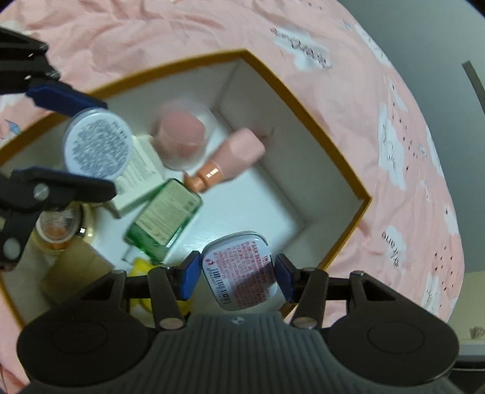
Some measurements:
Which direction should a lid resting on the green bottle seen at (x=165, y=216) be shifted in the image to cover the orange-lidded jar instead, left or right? left
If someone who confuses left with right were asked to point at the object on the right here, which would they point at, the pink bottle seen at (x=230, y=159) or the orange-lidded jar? the orange-lidded jar
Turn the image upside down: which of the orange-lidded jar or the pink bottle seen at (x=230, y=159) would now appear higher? the orange-lidded jar
